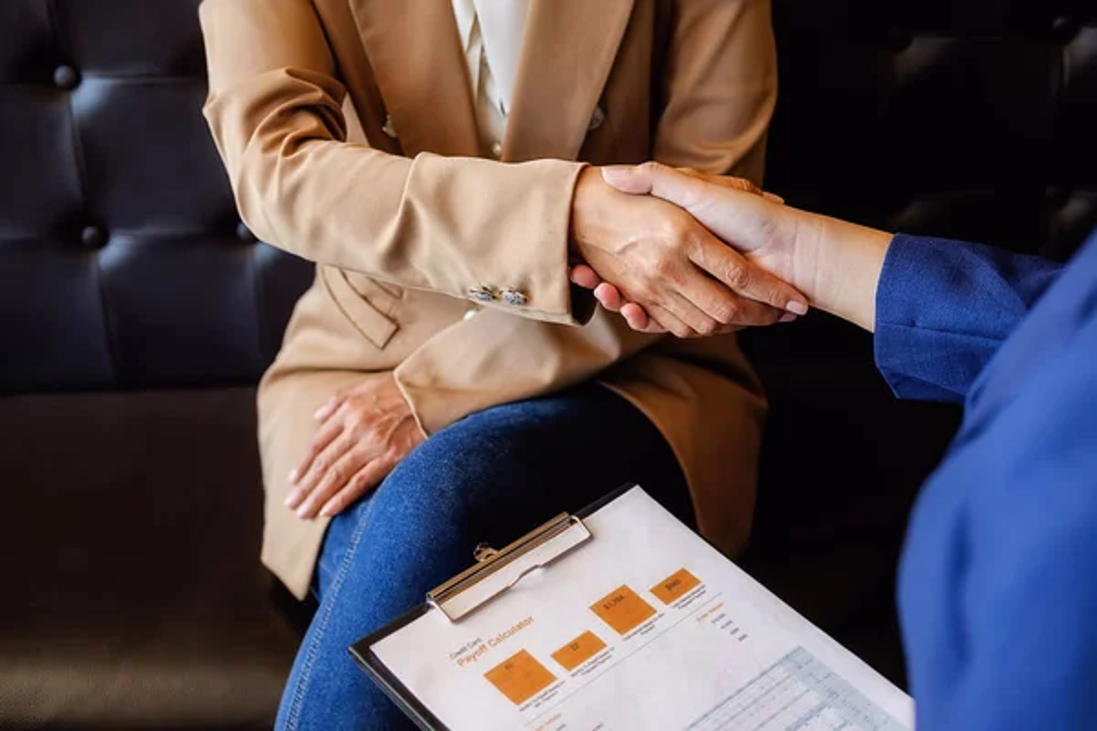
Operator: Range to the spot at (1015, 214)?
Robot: 5.3 ft
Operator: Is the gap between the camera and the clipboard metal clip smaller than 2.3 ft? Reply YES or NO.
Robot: NO
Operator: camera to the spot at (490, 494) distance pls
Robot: 4.1 ft
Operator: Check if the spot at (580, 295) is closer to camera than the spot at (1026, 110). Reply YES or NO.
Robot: YES
